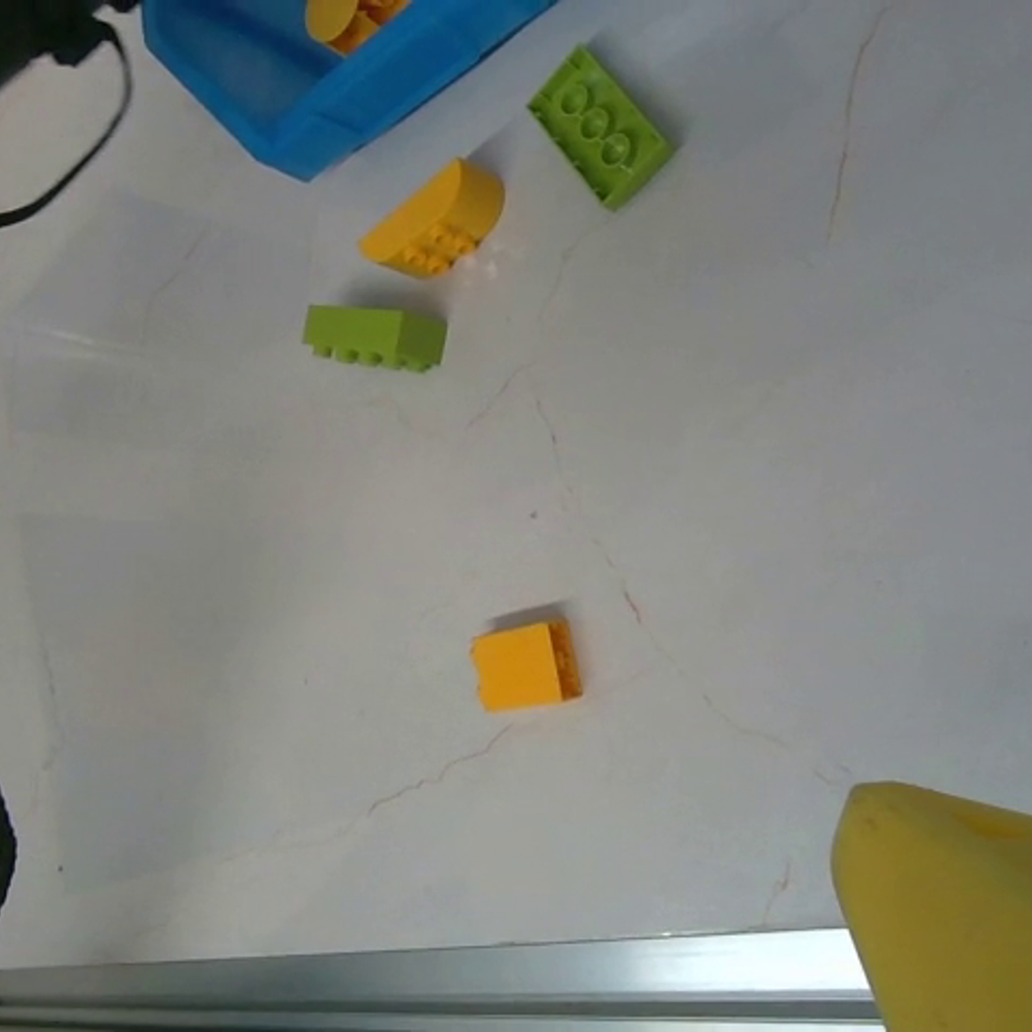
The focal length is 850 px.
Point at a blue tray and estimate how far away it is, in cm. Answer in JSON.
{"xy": [304, 106], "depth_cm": 38.3}
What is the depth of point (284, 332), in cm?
46.7
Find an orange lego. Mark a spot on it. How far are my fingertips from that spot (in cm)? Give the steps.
Where the fingertips would meet: at (418, 818), depth ≈ 9.4 cm
Orange lego: at (450, 213), depth ≈ 35.6 cm
Forward = object depth - fingertip depth = 35.6 - 9.4 = 26.2 cm
Right of the fingertips ≈ 1.7 cm
Down from the fingertips ≈ -16.1 cm
Straight-line distance = √(forward² + right² + down²) = √(26.2² + 1.7² + (-16.1)²) = 30.8 cm
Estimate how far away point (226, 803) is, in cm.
48.3
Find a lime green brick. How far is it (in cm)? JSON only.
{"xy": [594, 123], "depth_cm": 33.3}
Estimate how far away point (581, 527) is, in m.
0.338
